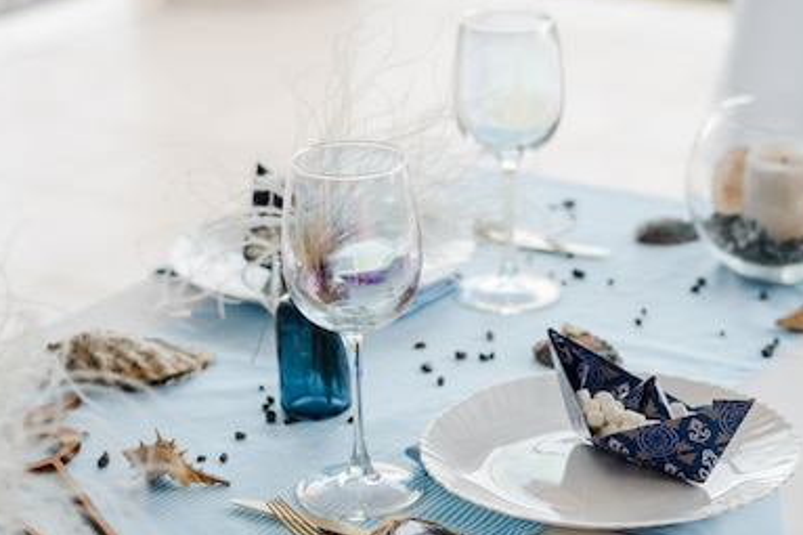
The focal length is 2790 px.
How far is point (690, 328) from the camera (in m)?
1.99
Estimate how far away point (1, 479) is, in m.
1.46
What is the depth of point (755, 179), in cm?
203.7
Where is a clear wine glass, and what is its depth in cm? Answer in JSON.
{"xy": [351, 288], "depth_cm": 163.4}
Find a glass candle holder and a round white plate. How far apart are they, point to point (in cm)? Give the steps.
Glass candle holder: pixel (780, 185), depth ≈ 203.5 cm
Round white plate: pixel (586, 479), depth ≈ 174.4 cm
Difference in the image plane ≈ 25.4 cm
Depth difference = 203.5 - 174.4 = 29.1 cm
Distance = sqrt(difference in the image plane^2 + depth difference^2) = sqrt(25.4^2 + 29.1^2) = 38.6 cm
